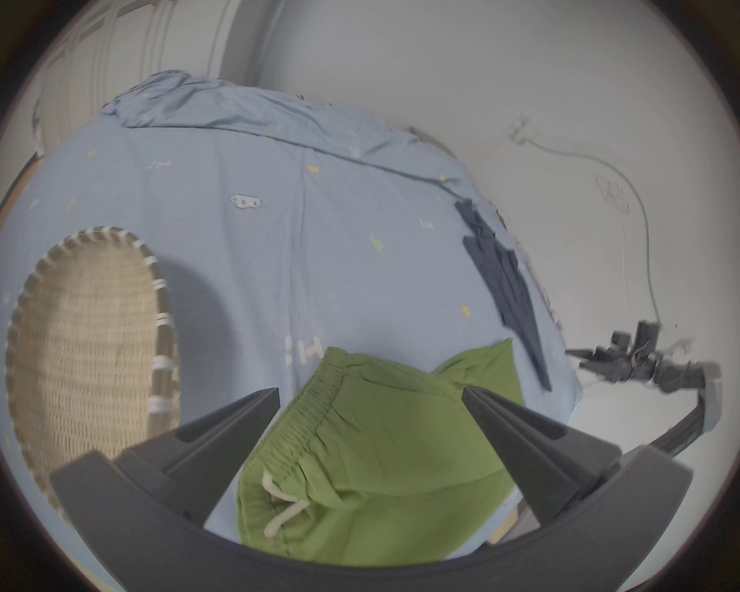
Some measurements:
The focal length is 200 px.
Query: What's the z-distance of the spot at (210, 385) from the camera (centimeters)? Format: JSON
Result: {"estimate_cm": 15.2}
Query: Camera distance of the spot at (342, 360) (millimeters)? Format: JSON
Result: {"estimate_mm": 208}
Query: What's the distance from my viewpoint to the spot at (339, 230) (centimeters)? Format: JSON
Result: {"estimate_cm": 33.1}
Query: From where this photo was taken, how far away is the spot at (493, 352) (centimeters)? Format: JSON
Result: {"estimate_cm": 34.1}
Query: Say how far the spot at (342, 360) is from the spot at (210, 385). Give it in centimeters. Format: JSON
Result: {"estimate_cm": 13.9}
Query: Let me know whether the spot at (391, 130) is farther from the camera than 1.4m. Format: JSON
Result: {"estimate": false}
